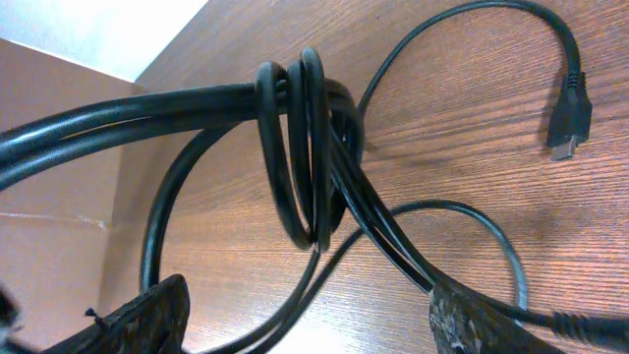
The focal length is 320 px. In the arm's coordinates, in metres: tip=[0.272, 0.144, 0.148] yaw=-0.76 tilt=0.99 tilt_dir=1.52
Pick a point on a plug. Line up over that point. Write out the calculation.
Plug: pixel (571, 117)
Going straight down, the gripper lands at: (484, 277)
Error right in the image ≈ 0.058 m
Error up in the image ≈ 0.090 m
Image right, in the arm's axes = (cos(yaw), sin(yaw)) = (cos(-0.76), sin(-0.76)) = (0.725, -0.689)
Image up, in the arm's axes = (-sin(yaw), cos(yaw)) = (0.689, 0.725)
Move = error right × image right + error up × image up = 0.058 × (0.725, -0.689) + 0.090 × (0.689, 0.725) = (0.104, 0.025) m
New position = tip + move = (0.272, 0.144) + (0.104, 0.025) = (0.376, 0.169) m
Length of the move = √(0.104² + 0.025²) = 0.107 m
Already lined up (within 0.02 m)? 0.107 ≥ 0.02, so no
